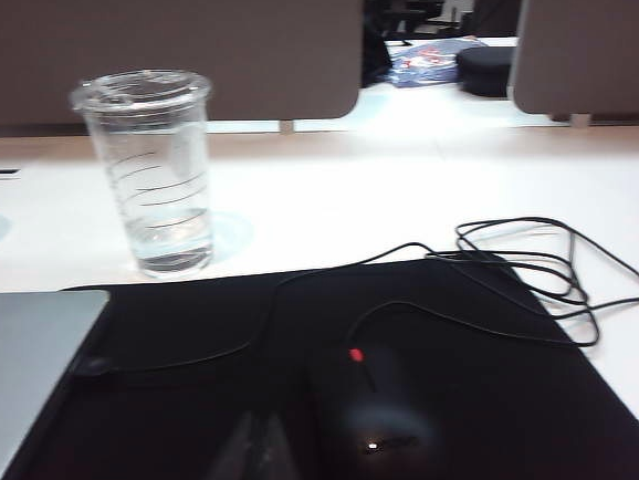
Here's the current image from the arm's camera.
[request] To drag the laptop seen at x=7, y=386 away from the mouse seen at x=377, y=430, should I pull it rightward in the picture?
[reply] No.
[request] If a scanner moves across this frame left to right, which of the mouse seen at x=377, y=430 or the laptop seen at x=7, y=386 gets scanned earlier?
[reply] The laptop.
